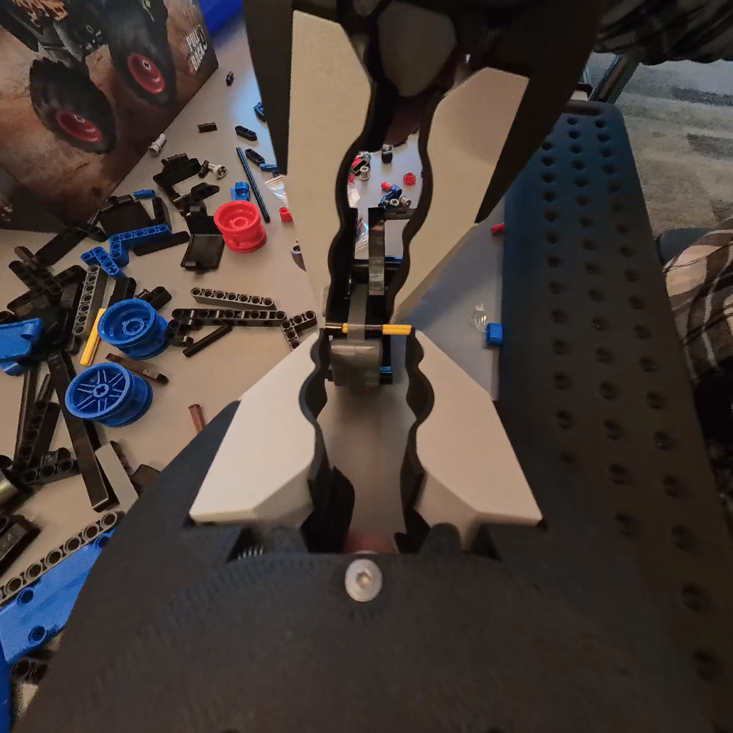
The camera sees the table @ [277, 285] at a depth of 8.3 inches.
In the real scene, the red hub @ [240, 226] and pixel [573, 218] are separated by 9.1 inches, point to point.
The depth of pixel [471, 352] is 7.6 inches.
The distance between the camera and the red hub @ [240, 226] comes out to 8.2 inches.
